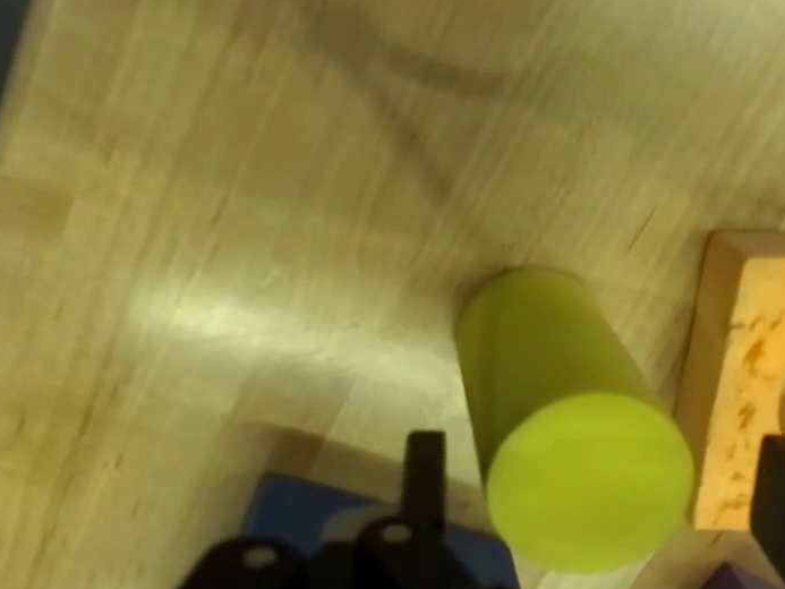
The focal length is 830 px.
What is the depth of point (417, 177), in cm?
19.5
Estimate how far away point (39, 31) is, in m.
0.176
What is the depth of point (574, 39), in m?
0.184
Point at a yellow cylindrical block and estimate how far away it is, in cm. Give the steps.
Pixel: (583, 451)
Edges: (482, 473), (639, 371)
Size in pixels = sqrt((639 - 482)**2 + (473 - 371)**2) = 187 px
Physical size ~ 3.5 cm
Distance = focal length * physical size / size in pixels = 830 * 3.5 / 187 = 15.5 cm
